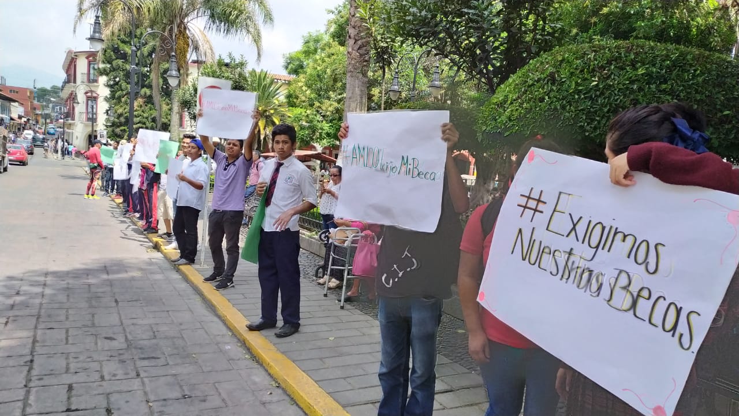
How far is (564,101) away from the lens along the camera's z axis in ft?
14.4

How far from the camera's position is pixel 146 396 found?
12.0ft

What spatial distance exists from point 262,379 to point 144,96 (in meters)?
41.2

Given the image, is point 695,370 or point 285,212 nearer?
point 695,370

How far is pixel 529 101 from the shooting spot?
4.69m

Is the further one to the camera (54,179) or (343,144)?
(54,179)

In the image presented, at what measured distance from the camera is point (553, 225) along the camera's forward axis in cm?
205

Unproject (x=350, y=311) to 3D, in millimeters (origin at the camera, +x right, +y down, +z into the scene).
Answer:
(-221, 1184, 5977)

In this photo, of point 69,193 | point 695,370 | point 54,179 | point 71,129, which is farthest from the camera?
point 71,129

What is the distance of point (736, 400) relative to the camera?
8.63 ft

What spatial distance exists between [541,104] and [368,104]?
21927mm

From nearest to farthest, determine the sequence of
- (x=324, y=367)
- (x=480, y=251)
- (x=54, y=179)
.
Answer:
(x=480, y=251), (x=324, y=367), (x=54, y=179)

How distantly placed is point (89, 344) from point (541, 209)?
13.6ft

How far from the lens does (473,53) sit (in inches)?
267

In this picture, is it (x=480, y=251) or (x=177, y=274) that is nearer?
(x=480, y=251)

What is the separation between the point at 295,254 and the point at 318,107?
24.9 metres

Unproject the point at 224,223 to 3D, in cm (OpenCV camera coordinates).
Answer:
(-182, 20, 655)

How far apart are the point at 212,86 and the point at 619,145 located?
5835mm

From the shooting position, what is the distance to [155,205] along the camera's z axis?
34.9ft

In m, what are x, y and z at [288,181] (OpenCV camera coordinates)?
(-0.75, -0.25, 4.86)

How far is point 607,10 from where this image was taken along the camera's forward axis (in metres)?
8.53

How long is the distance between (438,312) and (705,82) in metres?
2.86

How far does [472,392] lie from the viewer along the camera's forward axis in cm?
389
